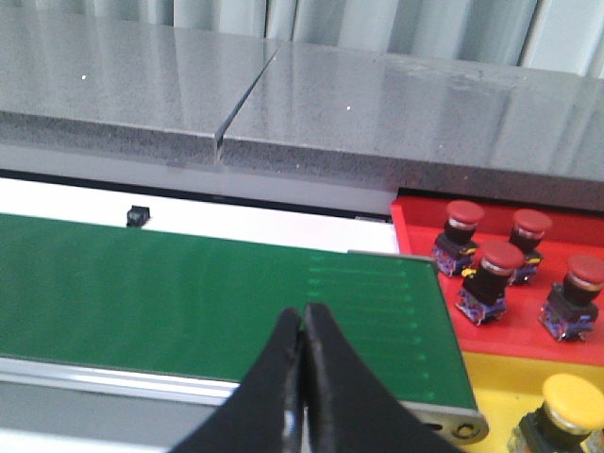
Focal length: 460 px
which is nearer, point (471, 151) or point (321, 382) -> Point (321, 382).
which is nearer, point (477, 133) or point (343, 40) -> Point (477, 133).
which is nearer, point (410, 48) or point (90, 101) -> Point (90, 101).
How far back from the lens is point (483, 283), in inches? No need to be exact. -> 17 in.
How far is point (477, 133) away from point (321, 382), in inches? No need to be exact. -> 24 in.
